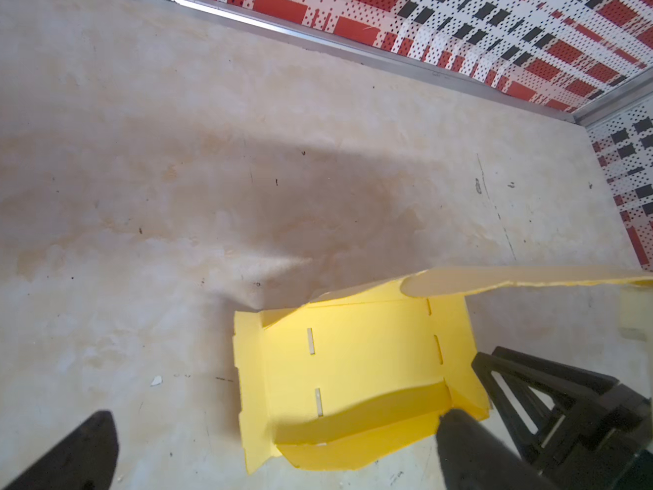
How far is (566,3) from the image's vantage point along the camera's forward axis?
51.2 cm

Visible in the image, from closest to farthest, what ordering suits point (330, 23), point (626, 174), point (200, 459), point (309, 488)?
point (200, 459) → point (309, 488) → point (330, 23) → point (626, 174)

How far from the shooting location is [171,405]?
218 mm

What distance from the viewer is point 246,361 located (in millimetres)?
239

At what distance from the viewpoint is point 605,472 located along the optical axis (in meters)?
0.219

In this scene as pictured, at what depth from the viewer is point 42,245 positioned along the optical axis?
0.656 feet

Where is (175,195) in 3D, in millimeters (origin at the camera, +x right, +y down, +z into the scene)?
(-124, -38, 258)

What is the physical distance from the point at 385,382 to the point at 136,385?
20.9 centimetres

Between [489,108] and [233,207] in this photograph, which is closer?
[233,207]

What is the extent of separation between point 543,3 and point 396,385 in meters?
0.520

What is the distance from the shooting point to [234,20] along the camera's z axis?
0.360m

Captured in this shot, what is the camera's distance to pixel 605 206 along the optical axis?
659 mm

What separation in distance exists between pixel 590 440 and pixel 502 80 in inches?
22.10

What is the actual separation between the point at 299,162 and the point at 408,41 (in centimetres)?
29.9

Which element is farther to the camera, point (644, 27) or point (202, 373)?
point (644, 27)

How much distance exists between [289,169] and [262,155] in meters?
0.029

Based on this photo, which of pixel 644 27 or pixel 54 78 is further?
pixel 644 27

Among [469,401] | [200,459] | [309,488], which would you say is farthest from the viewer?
[469,401]

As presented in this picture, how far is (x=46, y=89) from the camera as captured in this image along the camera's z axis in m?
0.226

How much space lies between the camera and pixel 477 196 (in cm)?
47.3

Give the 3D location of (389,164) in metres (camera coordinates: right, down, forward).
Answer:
(0.069, -0.088, 0.402)

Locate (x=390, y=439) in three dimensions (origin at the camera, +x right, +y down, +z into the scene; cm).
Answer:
(4.9, 14.6, 28.1)

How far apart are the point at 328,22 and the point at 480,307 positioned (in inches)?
14.97
